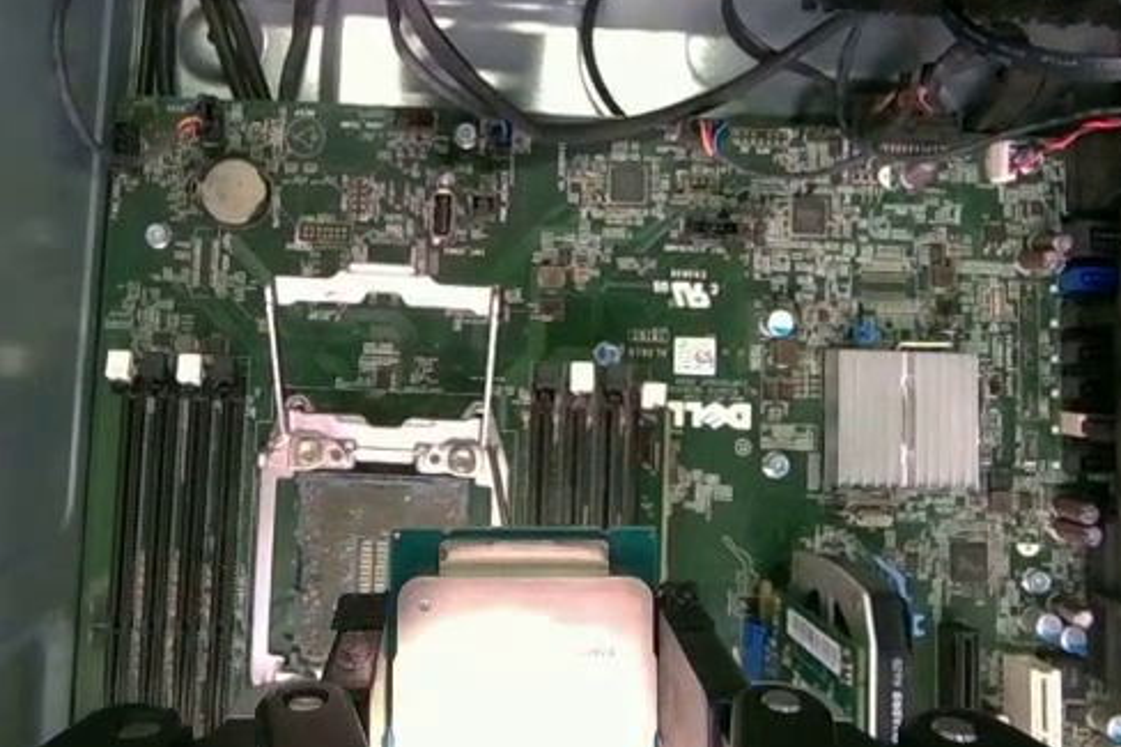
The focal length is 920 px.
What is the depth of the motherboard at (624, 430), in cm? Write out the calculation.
Real size ≈ 29.9 cm
Edge pixels: (95, 411), (1057, 447)
Size in pixels = √((1057 − 95)² + (447 − 411)²) = 963 px
Distance from the camera = focal length × real size / size in pixels = 920 × 29.9 / 963 = 28.6 cm
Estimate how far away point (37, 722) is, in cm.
26.0
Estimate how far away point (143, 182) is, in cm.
28.6
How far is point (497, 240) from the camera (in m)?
0.29
